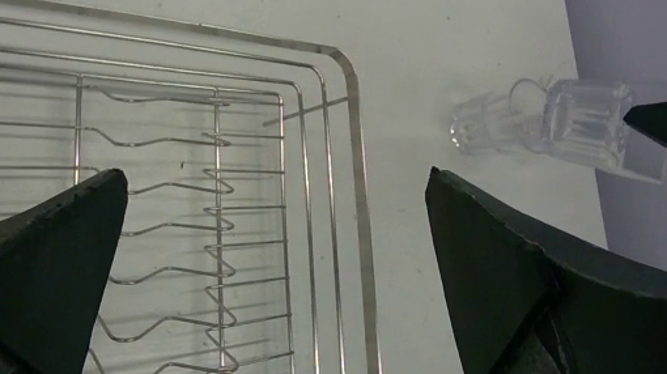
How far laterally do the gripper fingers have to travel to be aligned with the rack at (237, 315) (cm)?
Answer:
Something like 4.3 cm left.
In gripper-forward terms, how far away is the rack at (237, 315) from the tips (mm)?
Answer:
Around 83 mm to go.
